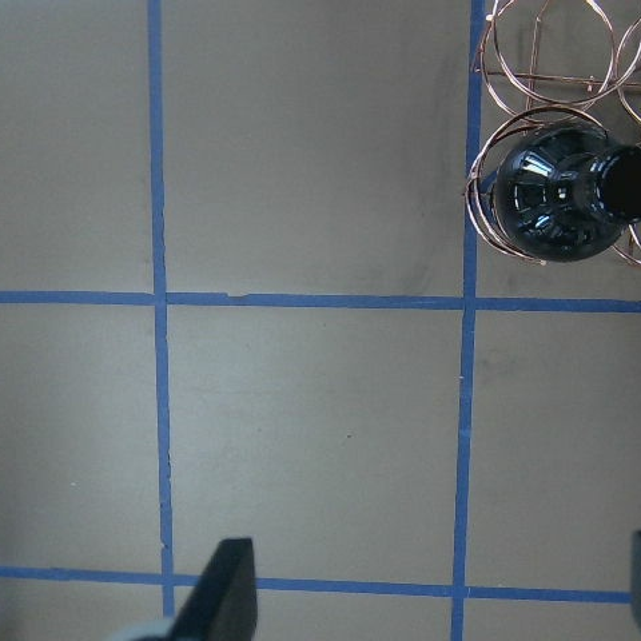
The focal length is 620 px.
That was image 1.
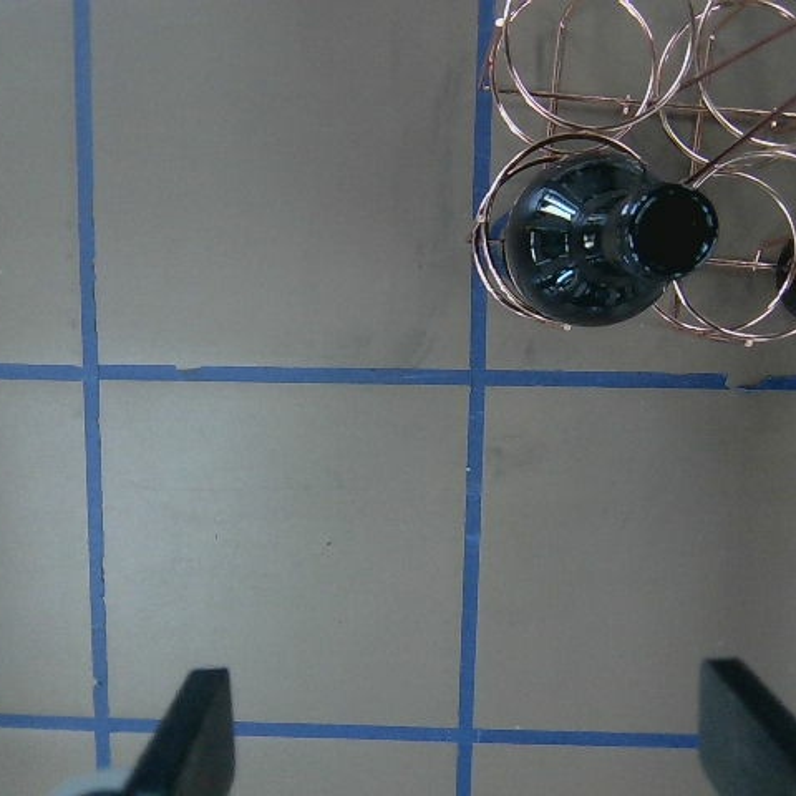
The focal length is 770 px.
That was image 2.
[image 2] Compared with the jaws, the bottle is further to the right in the image.
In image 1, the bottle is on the right.
